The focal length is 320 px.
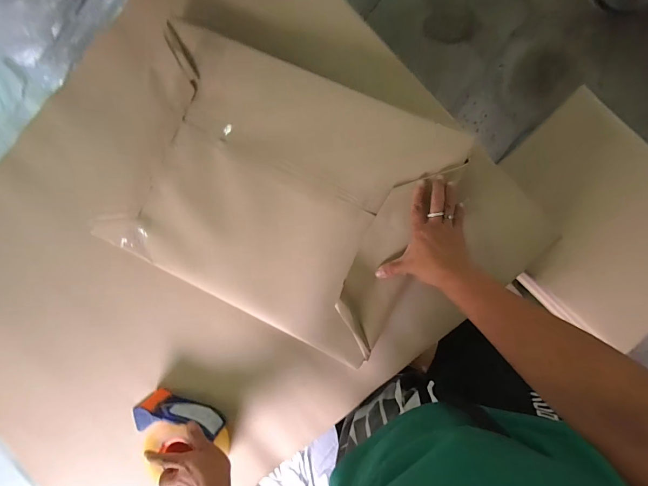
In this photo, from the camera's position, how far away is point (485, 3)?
1.20m

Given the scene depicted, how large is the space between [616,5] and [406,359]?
1.46 meters

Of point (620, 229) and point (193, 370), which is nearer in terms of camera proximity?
point (193, 370)

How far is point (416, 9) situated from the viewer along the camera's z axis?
49.28 inches

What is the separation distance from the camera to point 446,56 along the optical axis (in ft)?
4.19

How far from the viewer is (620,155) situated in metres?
0.73

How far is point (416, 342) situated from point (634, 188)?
0.66 meters

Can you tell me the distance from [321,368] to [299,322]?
105mm

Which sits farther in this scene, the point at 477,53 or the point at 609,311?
the point at 477,53

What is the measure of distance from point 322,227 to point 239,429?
404 millimetres

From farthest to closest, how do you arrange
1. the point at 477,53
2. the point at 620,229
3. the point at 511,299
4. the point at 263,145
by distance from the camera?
the point at 477,53, the point at 620,229, the point at 263,145, the point at 511,299

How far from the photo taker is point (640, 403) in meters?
0.23

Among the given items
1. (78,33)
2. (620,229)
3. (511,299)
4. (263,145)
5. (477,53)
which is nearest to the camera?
(511,299)

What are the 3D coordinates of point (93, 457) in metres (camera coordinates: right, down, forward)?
(-0.588, 0.545, 0.808)

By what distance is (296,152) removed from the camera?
48.2cm

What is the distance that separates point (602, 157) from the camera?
74.7 centimetres

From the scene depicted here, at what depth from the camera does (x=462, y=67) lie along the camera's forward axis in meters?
1.27

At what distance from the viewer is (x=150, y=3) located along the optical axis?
515 mm

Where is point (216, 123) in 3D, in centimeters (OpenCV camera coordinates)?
(-16.7, -18.6, 49.5)

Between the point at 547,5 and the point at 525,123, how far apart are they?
1.295 ft

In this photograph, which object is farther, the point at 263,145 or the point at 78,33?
the point at 78,33

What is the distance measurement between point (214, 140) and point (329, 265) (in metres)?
0.27

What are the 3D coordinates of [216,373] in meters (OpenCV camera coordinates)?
(-0.196, 0.238, 0.579)
